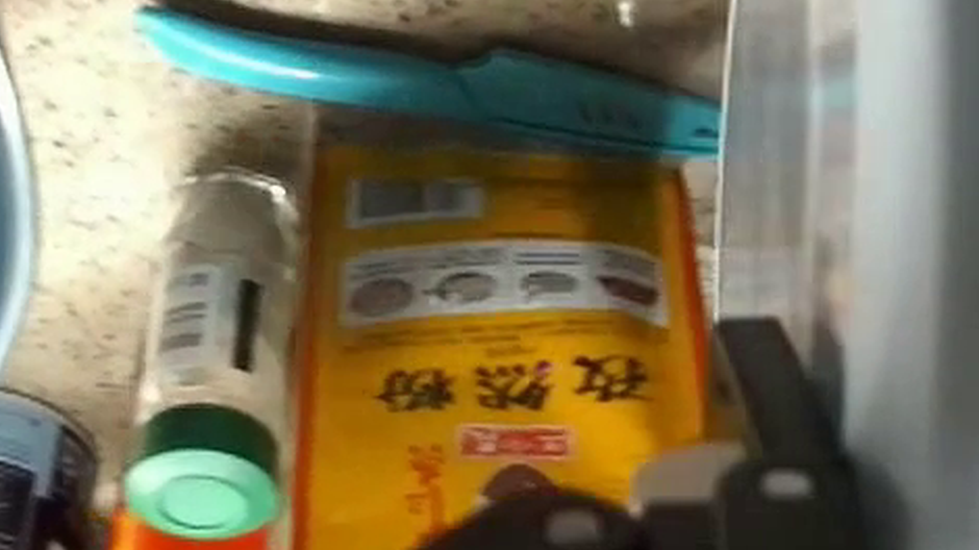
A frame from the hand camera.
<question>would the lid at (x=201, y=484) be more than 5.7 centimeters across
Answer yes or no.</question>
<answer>no</answer>
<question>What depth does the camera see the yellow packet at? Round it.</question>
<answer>43 centimeters</answer>
